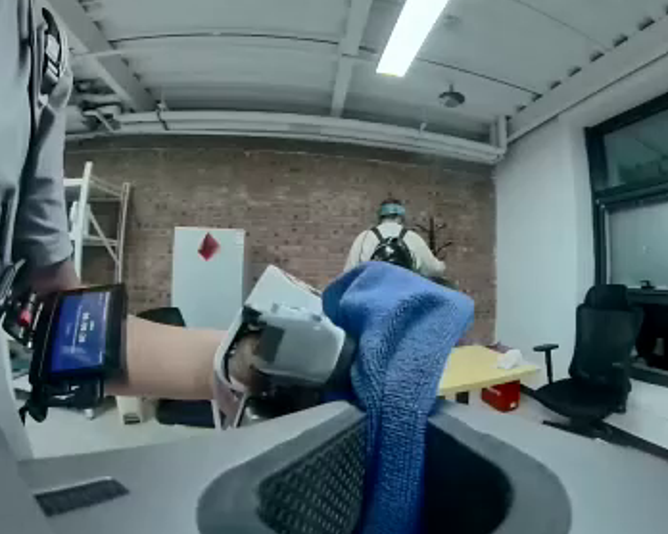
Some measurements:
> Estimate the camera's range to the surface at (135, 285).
2.703 m
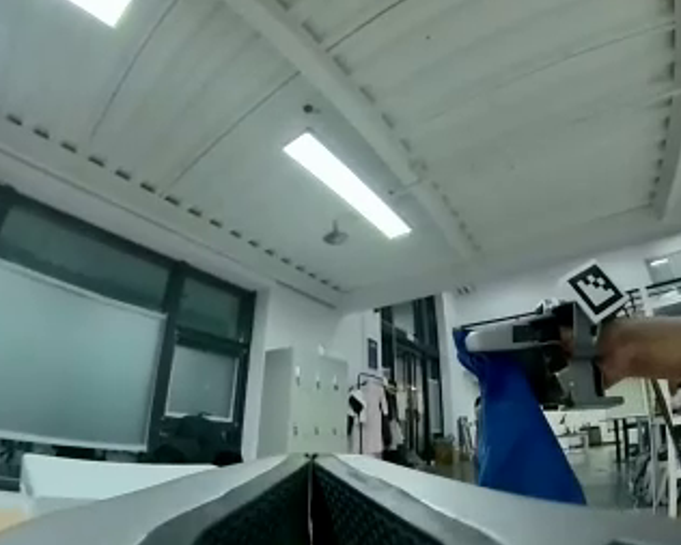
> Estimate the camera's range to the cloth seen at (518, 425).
0.304 m
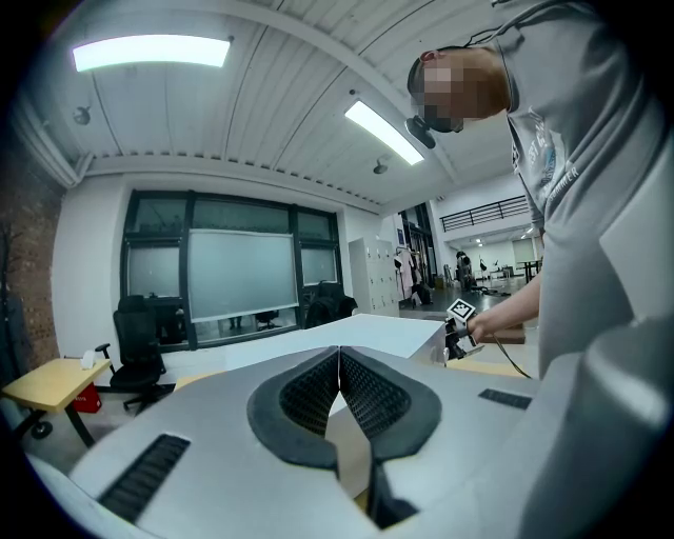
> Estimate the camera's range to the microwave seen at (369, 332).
0.377 m
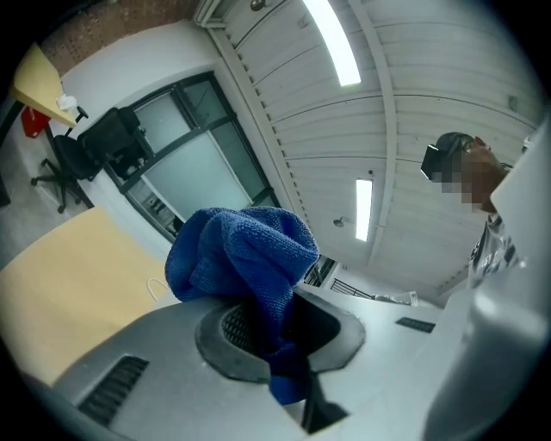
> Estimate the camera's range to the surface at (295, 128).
1.834 m
